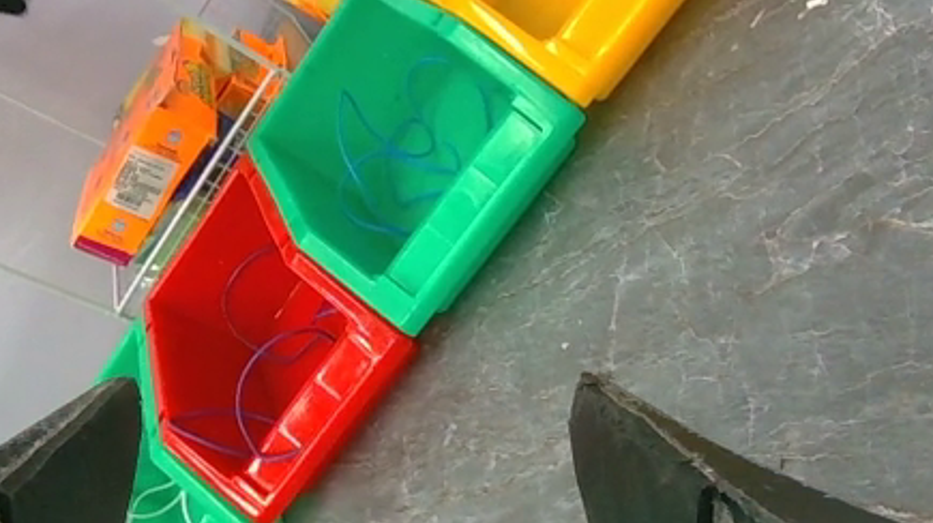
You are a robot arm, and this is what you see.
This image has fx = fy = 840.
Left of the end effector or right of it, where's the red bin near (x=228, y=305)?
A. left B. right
A
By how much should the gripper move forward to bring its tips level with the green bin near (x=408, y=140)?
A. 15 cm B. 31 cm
B
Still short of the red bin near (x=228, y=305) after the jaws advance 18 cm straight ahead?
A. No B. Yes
B
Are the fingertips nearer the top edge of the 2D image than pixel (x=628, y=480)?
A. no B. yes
B
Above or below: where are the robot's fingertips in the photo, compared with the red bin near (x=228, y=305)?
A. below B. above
A
